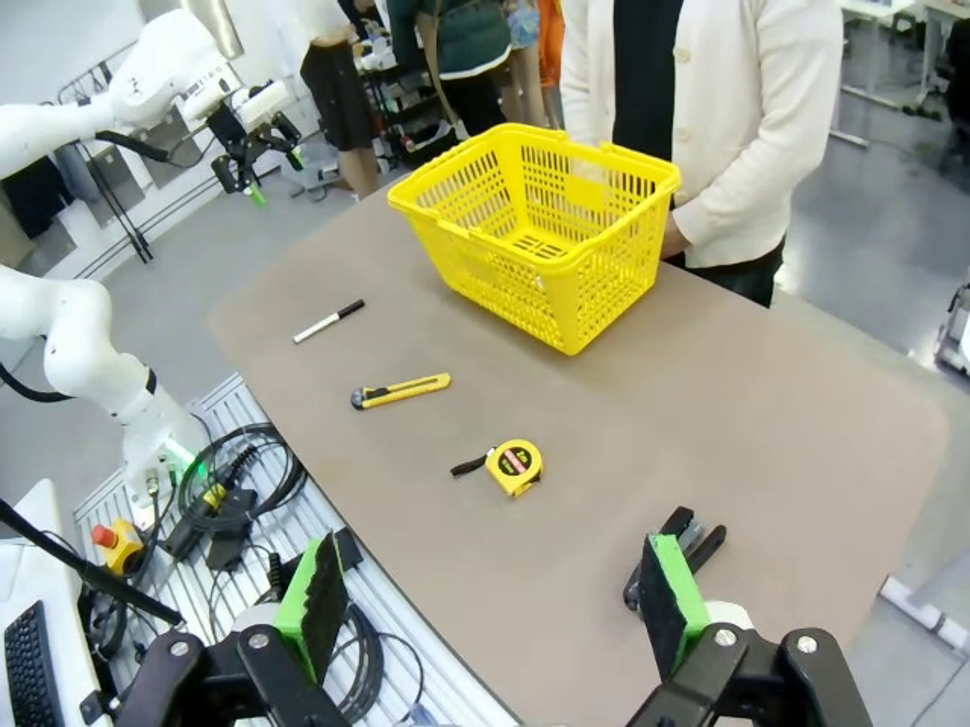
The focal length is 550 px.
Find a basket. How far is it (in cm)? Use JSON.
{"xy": [538, 227], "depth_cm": 91.8}
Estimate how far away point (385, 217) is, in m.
1.108
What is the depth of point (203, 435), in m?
0.980
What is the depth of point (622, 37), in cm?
69.5
